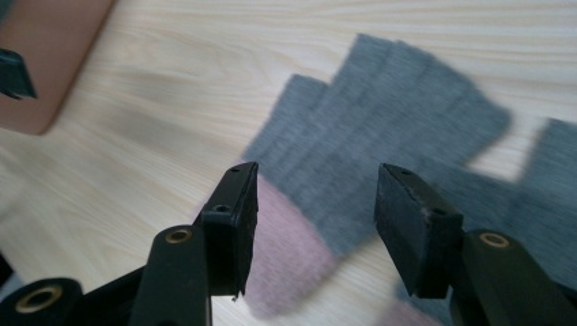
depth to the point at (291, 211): 6.1 inches
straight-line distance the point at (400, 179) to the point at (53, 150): 14.9 inches
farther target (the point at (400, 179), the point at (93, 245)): the point at (93, 245)
